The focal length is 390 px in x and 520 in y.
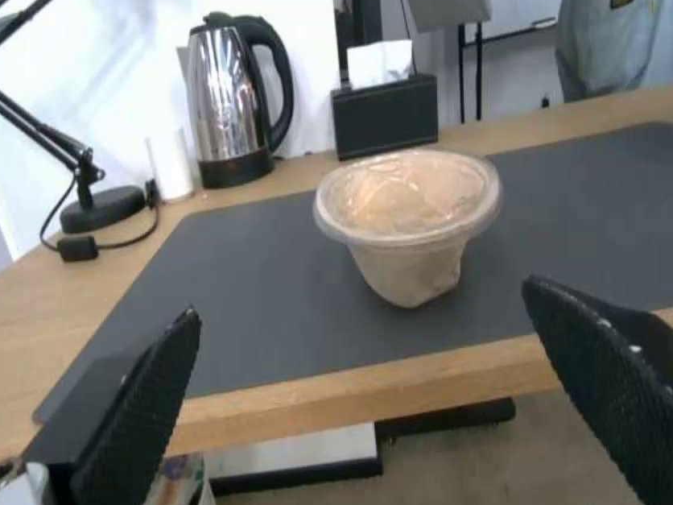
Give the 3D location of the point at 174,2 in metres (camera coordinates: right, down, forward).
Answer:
(-0.327, -0.378, 0.782)

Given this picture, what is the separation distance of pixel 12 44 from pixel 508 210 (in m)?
0.975

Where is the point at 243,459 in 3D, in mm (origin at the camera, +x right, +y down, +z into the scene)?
(-278, 463, 1141)

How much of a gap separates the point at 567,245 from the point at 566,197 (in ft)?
0.355

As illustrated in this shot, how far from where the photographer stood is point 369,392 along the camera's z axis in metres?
0.229

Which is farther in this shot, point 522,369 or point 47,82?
point 47,82

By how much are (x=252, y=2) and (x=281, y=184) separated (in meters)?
0.314

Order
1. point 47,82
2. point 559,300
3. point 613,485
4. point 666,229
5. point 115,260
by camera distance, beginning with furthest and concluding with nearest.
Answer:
1. point 613,485
2. point 47,82
3. point 115,260
4. point 666,229
5. point 559,300

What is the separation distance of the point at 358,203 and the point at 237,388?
193 mm

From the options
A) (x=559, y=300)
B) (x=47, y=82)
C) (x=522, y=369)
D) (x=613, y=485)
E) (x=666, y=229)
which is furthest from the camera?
(x=613, y=485)

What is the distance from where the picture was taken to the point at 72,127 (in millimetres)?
842

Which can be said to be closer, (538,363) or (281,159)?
(538,363)

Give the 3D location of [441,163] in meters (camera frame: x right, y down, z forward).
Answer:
(0.103, -0.065, 0.389)

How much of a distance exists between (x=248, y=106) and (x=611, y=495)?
1178 mm

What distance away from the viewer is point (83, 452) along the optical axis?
66mm

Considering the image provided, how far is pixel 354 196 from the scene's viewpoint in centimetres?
38.9

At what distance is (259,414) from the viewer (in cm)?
22.8

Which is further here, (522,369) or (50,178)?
(50,178)

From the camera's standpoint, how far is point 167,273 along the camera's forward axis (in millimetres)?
430

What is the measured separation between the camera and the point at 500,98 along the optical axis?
2.873m

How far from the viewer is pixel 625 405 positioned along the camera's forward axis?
85 mm

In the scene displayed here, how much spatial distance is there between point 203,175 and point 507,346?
0.635 meters

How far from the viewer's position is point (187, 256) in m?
0.463
